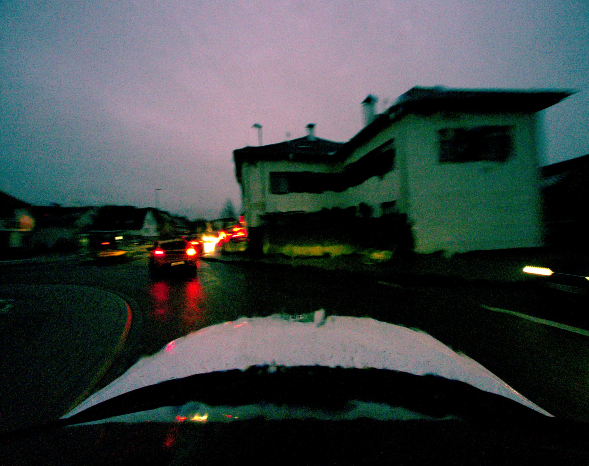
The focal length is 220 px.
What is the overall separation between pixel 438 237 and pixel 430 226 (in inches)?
25.4

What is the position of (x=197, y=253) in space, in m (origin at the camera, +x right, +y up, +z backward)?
(-4.50, -0.94, -9.81)

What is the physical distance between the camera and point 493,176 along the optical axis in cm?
1131

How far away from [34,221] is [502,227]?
50620 mm

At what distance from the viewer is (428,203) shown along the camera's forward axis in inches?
440

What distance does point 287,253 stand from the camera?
13.0 m

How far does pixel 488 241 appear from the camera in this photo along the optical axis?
11.3 meters

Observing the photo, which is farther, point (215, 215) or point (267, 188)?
point (215, 215)

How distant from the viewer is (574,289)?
12.6ft

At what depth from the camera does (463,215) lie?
11240 mm

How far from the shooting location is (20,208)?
28987mm

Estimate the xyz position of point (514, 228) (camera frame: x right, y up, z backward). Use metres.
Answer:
(11.13, 0.15, -11.36)

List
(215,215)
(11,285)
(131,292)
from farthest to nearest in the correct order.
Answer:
1. (215,215)
2. (11,285)
3. (131,292)

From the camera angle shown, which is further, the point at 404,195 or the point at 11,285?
the point at 404,195

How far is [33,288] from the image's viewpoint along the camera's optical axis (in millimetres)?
7018

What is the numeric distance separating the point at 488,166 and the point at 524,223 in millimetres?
3455

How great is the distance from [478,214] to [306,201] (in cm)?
1111

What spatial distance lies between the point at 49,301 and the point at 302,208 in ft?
48.2

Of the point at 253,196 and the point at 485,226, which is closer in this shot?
the point at 485,226

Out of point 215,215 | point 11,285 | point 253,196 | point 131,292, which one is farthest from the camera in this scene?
point 215,215

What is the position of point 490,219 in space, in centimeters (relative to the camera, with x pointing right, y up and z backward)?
(980, 61, -1129)

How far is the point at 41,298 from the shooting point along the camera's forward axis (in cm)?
578

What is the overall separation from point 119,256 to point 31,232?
27.5m
